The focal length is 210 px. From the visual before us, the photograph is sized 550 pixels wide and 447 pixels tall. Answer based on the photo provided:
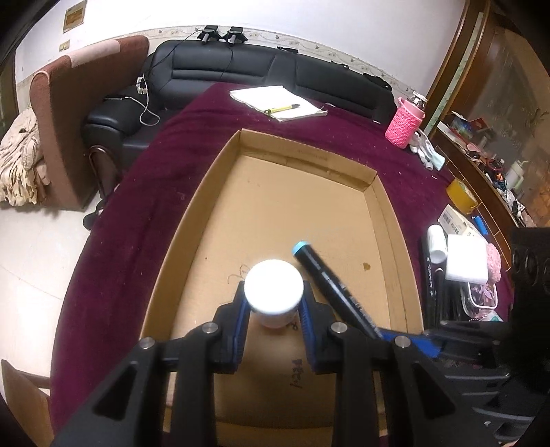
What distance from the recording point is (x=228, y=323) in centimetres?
8.3

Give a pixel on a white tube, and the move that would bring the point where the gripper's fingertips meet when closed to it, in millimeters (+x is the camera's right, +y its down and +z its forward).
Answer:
(436,241), offset (231, -20, 106)

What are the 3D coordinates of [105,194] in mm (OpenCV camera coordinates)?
(-1073, -231, 1009)

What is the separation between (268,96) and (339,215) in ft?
1.25

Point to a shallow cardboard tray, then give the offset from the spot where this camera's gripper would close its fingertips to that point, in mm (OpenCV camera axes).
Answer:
(385, 213), offset (138, -57, 107)

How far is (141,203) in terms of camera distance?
180mm

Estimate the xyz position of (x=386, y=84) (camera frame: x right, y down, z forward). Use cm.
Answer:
(89.0, -117.0, 119.9)

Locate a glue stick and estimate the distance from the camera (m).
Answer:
(274, 286), 0.098 m

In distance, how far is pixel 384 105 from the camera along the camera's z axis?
1.24 m

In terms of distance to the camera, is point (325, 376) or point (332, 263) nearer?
point (325, 376)

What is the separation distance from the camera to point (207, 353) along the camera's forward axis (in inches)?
2.53

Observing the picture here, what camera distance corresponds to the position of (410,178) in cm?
40.1

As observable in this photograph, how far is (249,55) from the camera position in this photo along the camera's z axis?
0.97 metres

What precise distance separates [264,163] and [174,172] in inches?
4.63

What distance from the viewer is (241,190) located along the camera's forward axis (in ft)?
0.75

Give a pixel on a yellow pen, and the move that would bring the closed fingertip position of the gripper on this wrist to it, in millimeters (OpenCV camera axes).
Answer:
(281,109), offset (14, -301, 276)

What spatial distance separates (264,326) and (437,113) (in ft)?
6.35

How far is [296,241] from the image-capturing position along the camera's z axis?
20.4 cm

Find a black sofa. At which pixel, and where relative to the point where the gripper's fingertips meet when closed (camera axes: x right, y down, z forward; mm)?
(258, 65), offset (-102, -1069, 891)

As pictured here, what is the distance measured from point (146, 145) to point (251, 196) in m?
0.91

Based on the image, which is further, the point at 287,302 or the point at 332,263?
the point at 332,263

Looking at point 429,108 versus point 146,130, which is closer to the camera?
point 146,130

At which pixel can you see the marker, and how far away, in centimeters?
[323,272], 14.3 centimeters
